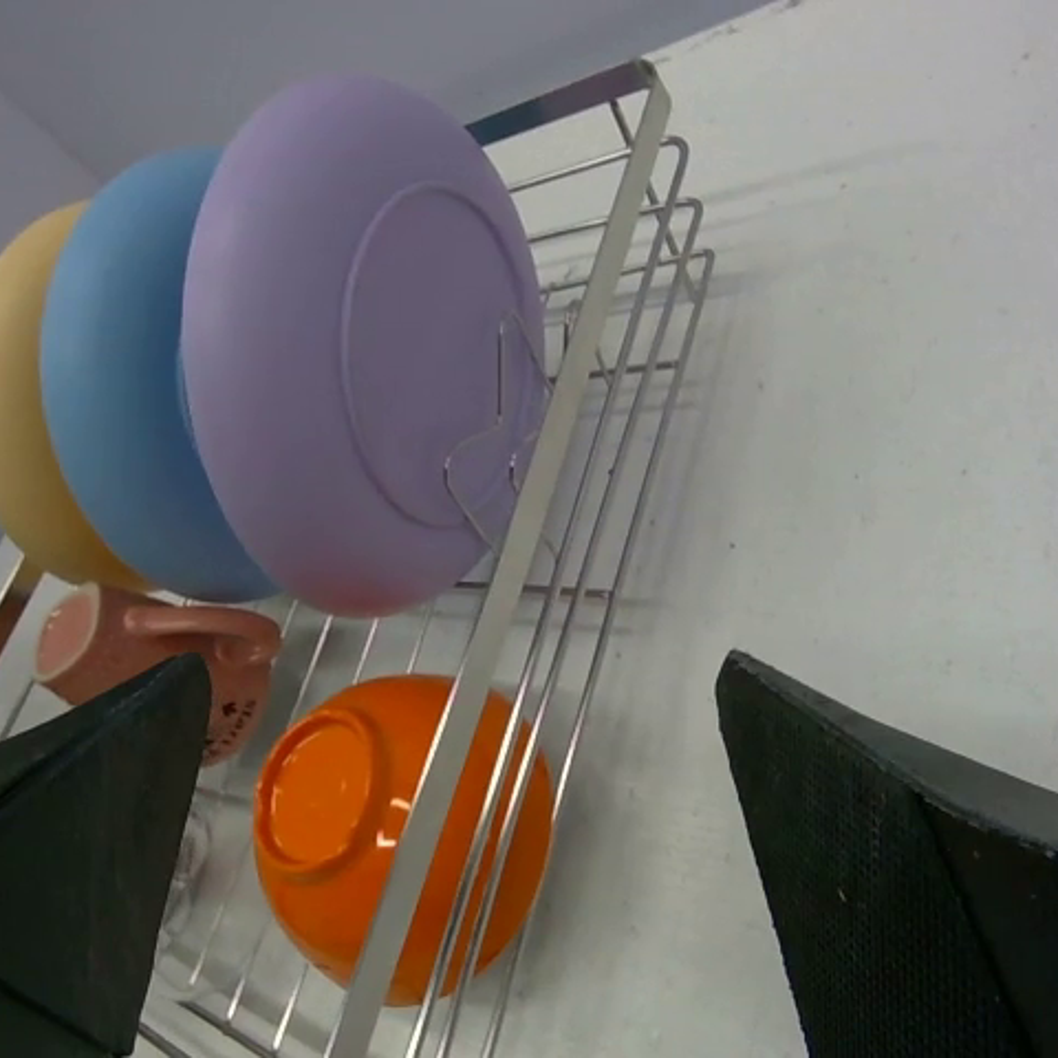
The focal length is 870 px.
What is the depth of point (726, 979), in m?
0.262
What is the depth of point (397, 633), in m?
0.417
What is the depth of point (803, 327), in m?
0.363
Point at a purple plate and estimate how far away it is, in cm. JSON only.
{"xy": [362, 270], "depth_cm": 26.9}
